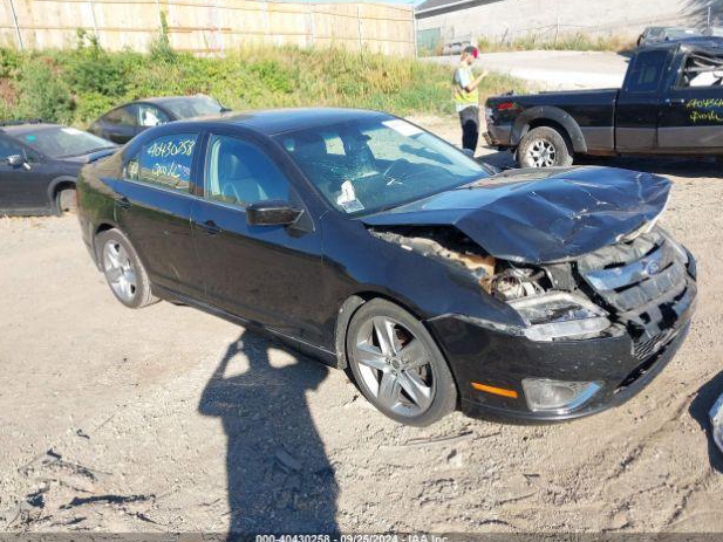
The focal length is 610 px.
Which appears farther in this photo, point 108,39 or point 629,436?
point 108,39

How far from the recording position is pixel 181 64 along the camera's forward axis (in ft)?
64.3

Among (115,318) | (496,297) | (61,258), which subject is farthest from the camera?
(61,258)

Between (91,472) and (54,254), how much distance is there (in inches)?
197

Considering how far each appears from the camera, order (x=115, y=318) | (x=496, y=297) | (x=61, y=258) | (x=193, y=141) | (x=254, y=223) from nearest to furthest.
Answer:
1. (x=496, y=297)
2. (x=254, y=223)
3. (x=193, y=141)
4. (x=115, y=318)
5. (x=61, y=258)

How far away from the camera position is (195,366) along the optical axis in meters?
4.29

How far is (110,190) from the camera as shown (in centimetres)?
525

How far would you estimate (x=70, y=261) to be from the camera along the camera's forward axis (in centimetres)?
713

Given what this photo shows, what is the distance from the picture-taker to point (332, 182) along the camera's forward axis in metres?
3.75

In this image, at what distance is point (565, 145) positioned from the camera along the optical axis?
8.58 meters

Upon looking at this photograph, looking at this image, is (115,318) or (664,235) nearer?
(664,235)

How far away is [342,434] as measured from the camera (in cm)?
337

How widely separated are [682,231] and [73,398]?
560cm

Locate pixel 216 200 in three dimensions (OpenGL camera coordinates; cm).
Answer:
(-100, 48, -418)

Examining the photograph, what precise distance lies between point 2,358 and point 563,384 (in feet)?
13.8

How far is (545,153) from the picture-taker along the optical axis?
8804 mm

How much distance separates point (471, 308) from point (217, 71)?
62.8 feet

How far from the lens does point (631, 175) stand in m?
3.82

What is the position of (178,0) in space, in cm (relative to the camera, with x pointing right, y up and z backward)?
(-613, 907, -2030)

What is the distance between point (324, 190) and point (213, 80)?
1764cm

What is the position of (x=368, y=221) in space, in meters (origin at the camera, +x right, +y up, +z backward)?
(0.04, 0.28, -3.42)

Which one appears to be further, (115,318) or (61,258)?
(61,258)

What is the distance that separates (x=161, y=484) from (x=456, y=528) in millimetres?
1518
